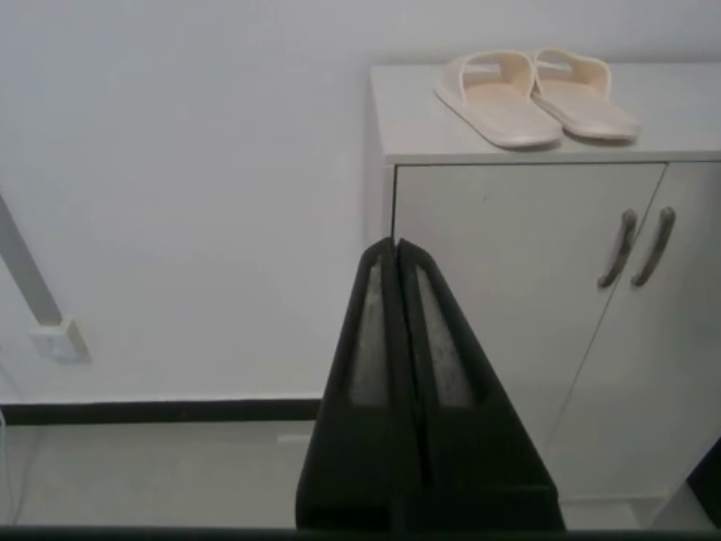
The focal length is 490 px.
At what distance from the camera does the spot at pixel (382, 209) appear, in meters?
0.380 meters.
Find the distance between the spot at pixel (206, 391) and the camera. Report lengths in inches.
33.4 inches.
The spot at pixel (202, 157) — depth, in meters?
0.598 meters.
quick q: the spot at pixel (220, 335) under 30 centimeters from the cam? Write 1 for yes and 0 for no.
0
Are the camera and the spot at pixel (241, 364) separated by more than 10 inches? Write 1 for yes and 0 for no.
1
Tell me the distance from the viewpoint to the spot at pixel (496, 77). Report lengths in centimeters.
43.0 centimeters.
